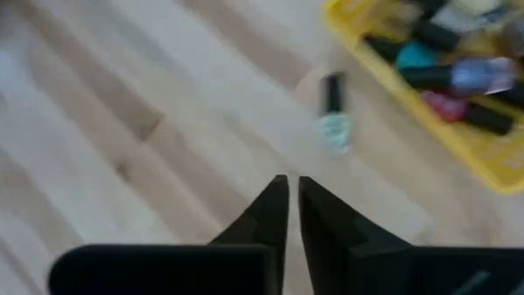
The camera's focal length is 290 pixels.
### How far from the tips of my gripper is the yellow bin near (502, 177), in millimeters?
127

